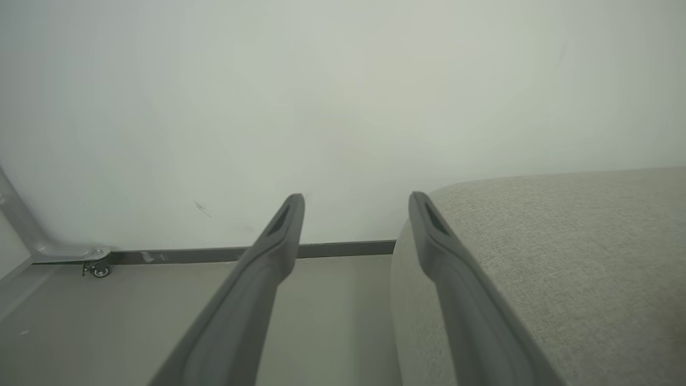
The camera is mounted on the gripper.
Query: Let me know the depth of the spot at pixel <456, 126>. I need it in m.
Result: Approximately 0.575 m.
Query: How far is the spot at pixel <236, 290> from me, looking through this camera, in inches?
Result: Approximately 2.9 in.
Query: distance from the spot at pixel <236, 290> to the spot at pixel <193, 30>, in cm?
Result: Approximately 60.4 cm.
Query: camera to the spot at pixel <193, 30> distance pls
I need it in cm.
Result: Approximately 48.4 cm.
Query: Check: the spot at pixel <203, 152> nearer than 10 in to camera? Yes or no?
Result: No.
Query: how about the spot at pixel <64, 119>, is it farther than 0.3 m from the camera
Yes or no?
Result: Yes.
